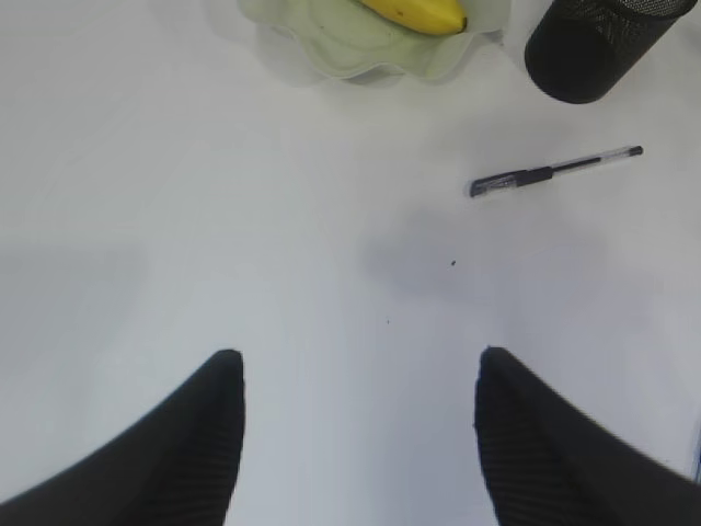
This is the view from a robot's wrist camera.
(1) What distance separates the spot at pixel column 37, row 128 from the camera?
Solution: 392 mm
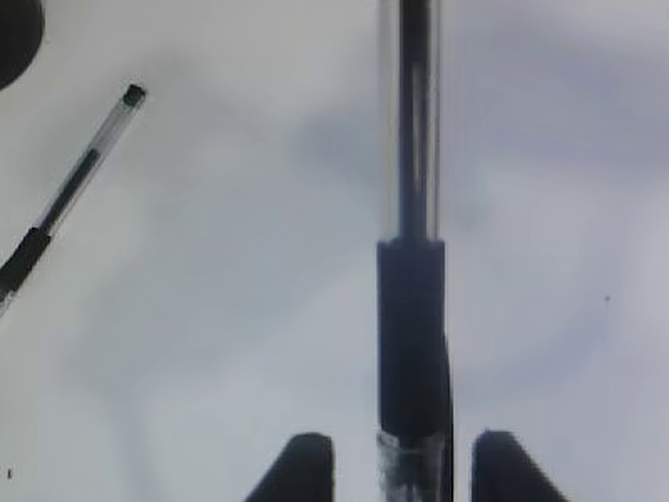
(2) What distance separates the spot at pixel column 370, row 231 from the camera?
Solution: 376 mm
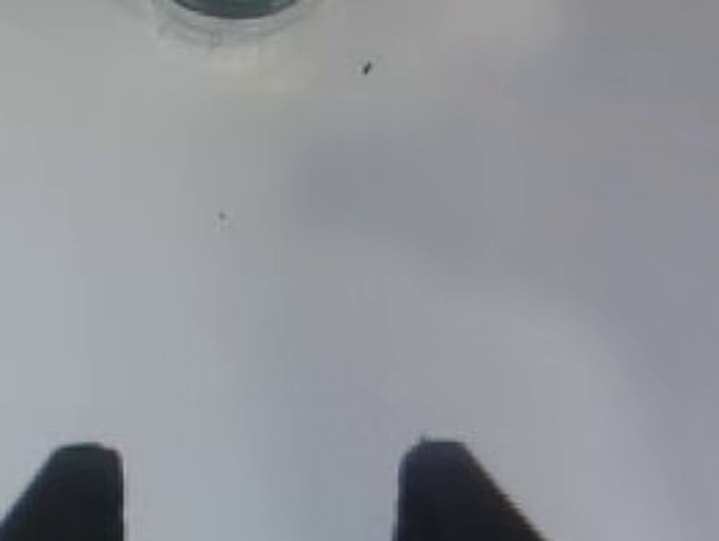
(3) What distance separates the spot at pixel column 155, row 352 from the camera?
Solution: 386 mm
